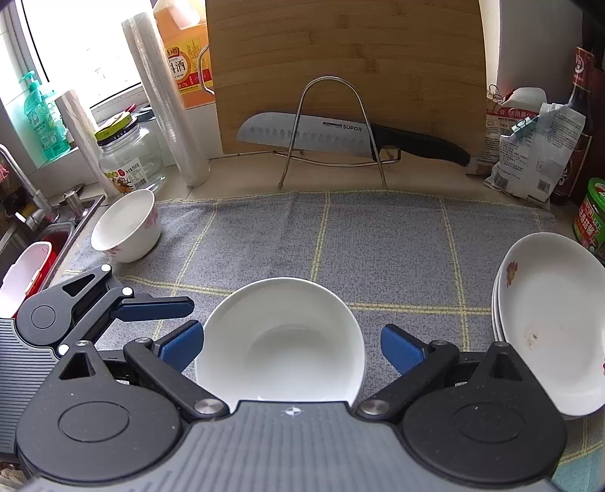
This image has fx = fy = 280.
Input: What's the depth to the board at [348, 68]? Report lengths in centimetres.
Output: Depth: 27.2 cm.
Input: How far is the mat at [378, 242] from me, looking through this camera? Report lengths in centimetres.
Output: The camera is 29.1 cm from the mat at [378, 242].
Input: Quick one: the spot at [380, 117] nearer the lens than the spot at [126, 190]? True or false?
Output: true
